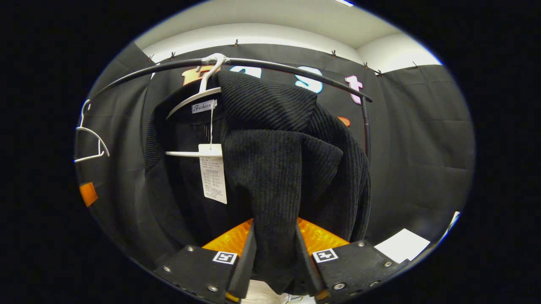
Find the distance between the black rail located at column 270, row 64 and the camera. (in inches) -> 8.3
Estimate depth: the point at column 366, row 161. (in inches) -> 4.3
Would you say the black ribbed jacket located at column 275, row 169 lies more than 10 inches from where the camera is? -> no
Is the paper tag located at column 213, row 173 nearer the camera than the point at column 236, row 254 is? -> no
